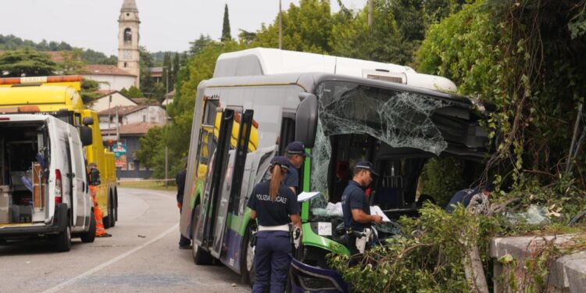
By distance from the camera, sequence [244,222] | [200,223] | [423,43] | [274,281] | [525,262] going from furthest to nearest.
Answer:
[423,43] → [200,223] → [244,222] → [274,281] → [525,262]

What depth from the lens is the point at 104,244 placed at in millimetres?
19797

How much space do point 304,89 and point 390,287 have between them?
2.47 meters

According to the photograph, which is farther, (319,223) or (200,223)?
(200,223)

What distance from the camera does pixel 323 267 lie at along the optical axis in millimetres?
10031

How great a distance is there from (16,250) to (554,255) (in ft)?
43.5

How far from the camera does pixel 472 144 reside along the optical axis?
11164mm

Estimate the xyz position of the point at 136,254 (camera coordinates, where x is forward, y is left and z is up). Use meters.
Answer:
(17.09, 2.67, -1.84)

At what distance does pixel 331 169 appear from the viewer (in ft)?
35.7

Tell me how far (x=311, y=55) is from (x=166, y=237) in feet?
30.0

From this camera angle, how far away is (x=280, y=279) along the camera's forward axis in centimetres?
930

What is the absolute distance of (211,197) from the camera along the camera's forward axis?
45.0ft

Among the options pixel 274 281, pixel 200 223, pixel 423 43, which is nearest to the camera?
pixel 274 281

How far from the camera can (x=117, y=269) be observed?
14.5 meters

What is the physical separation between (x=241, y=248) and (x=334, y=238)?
2.34 metres

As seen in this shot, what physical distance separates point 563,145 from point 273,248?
146 inches

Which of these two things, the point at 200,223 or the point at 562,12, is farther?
the point at 200,223

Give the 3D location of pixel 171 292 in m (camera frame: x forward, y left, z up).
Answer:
(11.91, 1.44, -1.73)

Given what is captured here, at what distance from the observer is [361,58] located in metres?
35.8

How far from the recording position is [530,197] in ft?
33.6

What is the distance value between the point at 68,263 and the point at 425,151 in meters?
6.83

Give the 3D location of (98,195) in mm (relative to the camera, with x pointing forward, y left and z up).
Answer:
(24984, 4833, -1225)

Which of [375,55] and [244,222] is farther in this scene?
[375,55]
